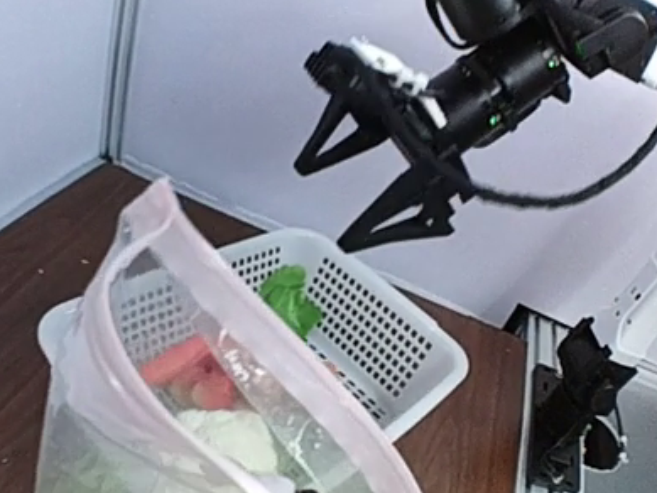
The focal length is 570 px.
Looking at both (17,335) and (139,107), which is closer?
(17,335)

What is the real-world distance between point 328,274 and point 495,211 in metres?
0.280

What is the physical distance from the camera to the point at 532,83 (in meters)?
0.362

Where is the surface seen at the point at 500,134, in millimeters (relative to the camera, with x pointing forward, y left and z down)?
(382, -122, -77)

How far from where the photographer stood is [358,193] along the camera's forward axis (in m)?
0.816

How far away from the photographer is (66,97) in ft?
2.407

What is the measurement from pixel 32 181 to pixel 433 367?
0.594m

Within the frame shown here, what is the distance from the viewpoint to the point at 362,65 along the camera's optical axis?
32.8cm

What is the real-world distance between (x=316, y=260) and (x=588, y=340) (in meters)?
0.321

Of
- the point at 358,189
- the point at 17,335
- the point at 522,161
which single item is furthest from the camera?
the point at 358,189

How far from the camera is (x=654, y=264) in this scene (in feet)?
1.699

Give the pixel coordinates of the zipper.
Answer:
(233,313)

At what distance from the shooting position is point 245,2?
72.5cm

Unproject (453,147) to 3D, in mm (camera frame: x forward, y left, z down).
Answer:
(374, -85, -66)

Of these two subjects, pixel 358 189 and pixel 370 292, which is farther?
pixel 358 189

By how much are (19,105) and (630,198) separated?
0.826 metres

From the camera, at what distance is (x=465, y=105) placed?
367 millimetres

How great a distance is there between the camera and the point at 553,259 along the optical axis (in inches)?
30.90
